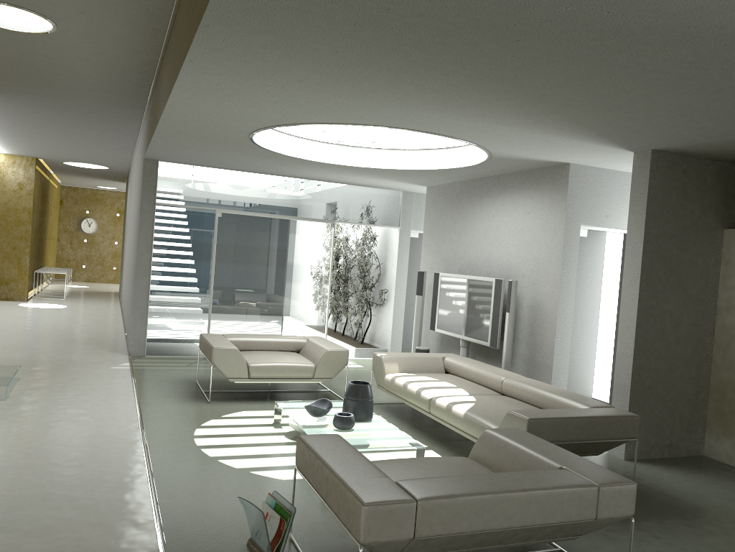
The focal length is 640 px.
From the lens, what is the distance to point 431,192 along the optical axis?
30.2ft

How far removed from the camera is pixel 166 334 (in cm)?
888

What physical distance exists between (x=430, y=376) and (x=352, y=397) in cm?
135

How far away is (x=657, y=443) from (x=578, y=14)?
4.27m

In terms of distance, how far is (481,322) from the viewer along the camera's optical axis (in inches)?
290

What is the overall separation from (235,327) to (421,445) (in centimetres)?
500

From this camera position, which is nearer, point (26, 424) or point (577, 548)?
point (577, 548)

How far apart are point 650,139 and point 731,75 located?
171 cm

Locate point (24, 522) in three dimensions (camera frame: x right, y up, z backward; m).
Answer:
(-1.87, -1.34, -3.47)

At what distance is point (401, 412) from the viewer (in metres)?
6.65

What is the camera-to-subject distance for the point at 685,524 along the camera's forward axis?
13.7 ft

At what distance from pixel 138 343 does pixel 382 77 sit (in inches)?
243

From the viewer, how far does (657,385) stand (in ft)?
18.5

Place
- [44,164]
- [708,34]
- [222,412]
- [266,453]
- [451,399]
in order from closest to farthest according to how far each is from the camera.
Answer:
1. [708,34]
2. [266,453]
3. [451,399]
4. [222,412]
5. [44,164]

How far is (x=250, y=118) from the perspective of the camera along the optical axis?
5.50 meters

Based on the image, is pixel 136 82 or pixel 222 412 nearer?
pixel 222 412

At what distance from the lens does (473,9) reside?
2.80 m

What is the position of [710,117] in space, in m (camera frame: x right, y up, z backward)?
(2.31, 1.07, -4.29)

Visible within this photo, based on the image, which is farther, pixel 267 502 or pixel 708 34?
pixel 267 502

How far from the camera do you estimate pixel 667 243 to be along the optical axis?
5.60 meters

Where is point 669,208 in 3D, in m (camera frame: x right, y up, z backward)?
(2.65, 0.59, -5.59)

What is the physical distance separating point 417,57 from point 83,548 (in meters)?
3.11

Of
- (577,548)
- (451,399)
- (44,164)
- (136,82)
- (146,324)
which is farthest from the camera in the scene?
(44,164)
